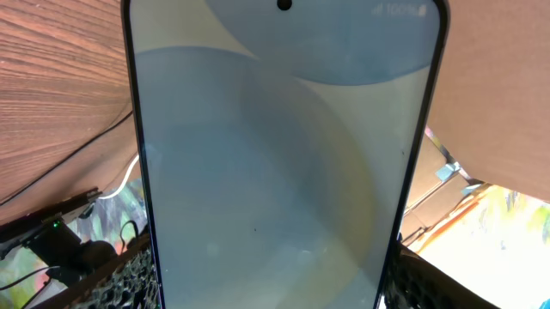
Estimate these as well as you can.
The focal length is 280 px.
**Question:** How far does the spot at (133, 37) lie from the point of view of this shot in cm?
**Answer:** 6.6

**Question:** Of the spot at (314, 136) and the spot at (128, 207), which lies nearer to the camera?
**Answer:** spot at (314, 136)

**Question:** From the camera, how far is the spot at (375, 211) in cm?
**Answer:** 7.8

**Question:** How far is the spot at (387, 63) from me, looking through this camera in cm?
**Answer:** 6.5

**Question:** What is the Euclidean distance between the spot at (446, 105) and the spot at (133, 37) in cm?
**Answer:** 78.6

